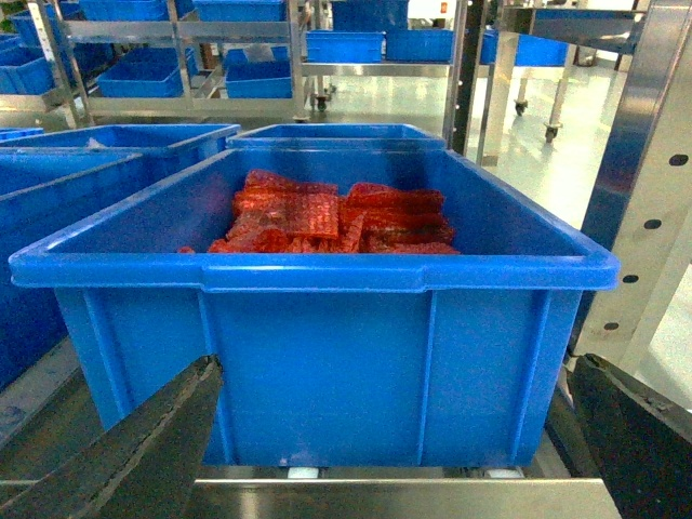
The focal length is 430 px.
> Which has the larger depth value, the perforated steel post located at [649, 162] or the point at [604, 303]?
That's the point at [604, 303].
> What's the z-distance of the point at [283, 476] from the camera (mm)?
Approximately 314 millimetres.
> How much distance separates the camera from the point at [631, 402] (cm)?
It's 8.2 centimetres away.
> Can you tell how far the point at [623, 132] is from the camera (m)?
Somewhere near 0.324 metres.
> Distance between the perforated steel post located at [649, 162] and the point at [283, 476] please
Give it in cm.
About 34.6 centimetres.
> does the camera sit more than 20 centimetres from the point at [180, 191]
yes
